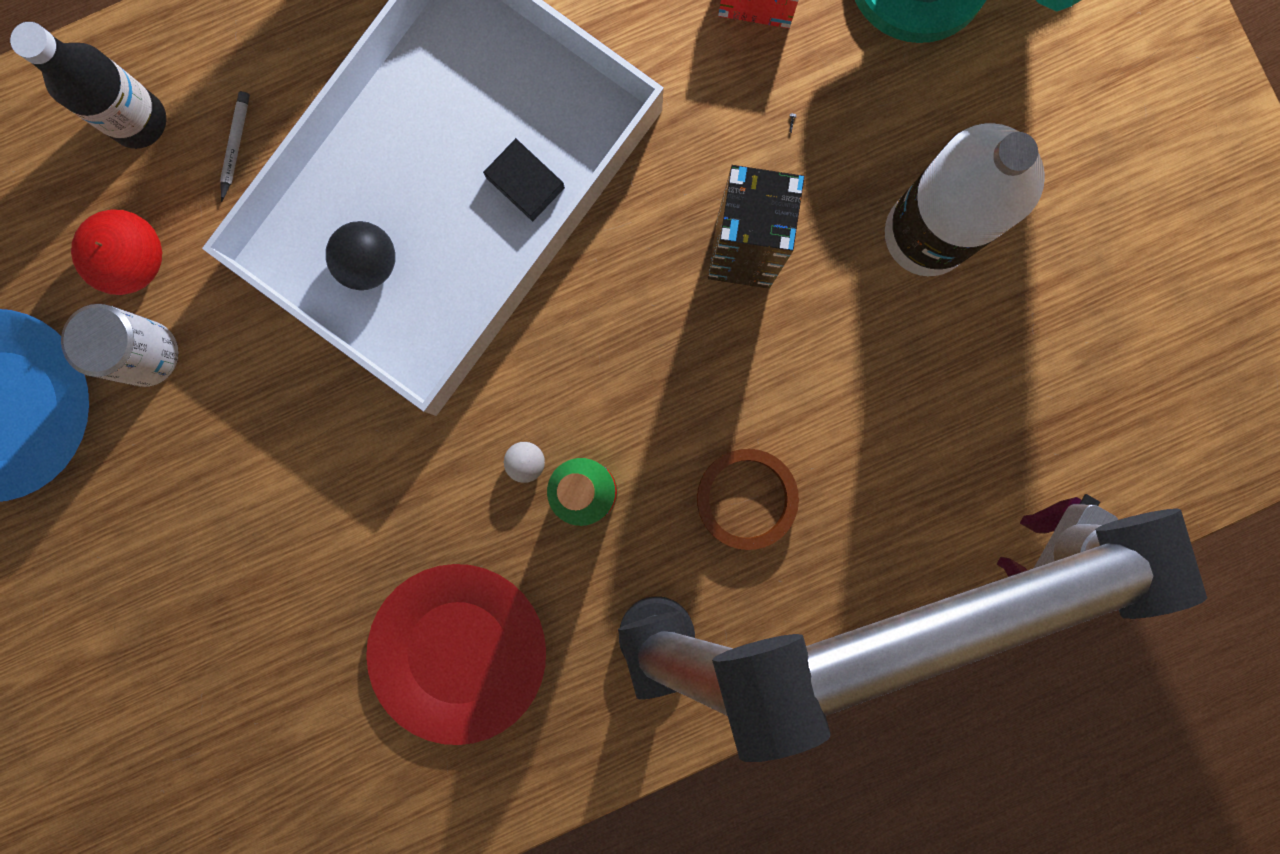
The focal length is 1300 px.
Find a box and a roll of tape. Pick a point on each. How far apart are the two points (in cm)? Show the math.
Box: at (755, 226), depth ≈ 109.6 cm
Roll of tape: at (788, 504), depth ≈ 126.5 cm
Offset across the image ≈ 24.8 cm
Depth offset = 126.5 - 109.6 = 16.9 cm
Straight-line distance = sqrt(offset across the image^2 + depth offset^2) = sqrt(24.8^2 + 16.9^2) = 30.0 cm
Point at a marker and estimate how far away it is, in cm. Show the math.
Position in the image: (234, 142)
Edges: (221, 201), (244, 92)
Apparent size = sqrt((244 - 221)^2 + (201 - 92)^2) = 111 px
Physical size ≈ 11.1 cm
Depth = focal length * physical size / apparent size = 1300 * 11.1 / 111 = 130.0 cm
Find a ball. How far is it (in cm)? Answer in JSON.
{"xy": [524, 462], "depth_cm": 125.2}
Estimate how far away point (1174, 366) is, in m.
1.296
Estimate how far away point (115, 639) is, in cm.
128.4
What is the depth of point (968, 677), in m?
2.157
